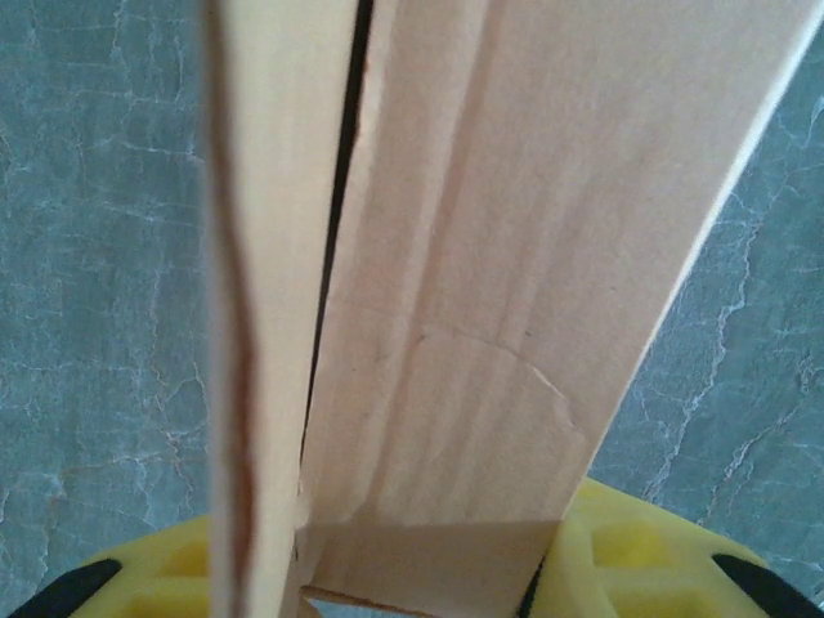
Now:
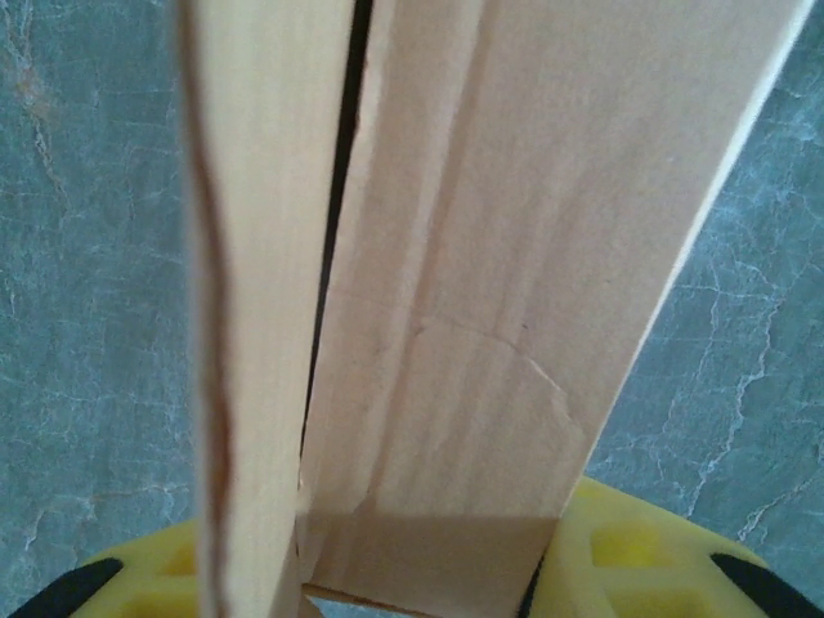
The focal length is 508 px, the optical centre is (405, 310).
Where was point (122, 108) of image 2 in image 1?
[63, 48]
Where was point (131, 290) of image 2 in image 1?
[87, 247]
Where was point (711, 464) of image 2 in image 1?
[695, 400]
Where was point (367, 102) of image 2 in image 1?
moved
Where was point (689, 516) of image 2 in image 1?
[675, 456]
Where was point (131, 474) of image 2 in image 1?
[100, 445]
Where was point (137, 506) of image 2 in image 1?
[108, 479]
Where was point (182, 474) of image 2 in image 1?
[154, 443]
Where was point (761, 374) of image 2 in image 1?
[741, 303]
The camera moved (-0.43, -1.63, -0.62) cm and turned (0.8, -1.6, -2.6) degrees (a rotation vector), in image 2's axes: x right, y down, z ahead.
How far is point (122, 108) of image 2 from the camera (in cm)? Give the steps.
In image 1: (63, 48)
Lens distortion: small
Without the rotation = (63, 48) rotated by (-0.8, 1.6, 2.6) degrees = (97, 47)
Shift in y = 47 - 108 = -61 px
Pixels from centre = 47 - 310 = -263 px
Depth = (focal length · move down - pixels from centre · move ahead) / shift = (508 · (-1.63) - (-263) · (-0.62)) / (-61) = (-828.04 - 163.06) / (-61) = -991.1 / (-61) = 16.2 cm
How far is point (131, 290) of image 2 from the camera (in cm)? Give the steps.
In image 1: (87, 247)
Lens distortion: small
Without the rotation = (87, 247) rotated by (-0.8, 1.6, 2.6) degrees = (110, 241)
Shift in y = 241 - 290 = -49 px
Pixels from centre = 241 - 310 = -69 px
Depth = (focal length · move down - pixels from centre · move ahead) / shift = (508 · (-1.63) - (-69) · (-0.62)) / (-49) = (-828.04 - 42.78) / (-49) = -870.82 / (-49) = 17.8 cm
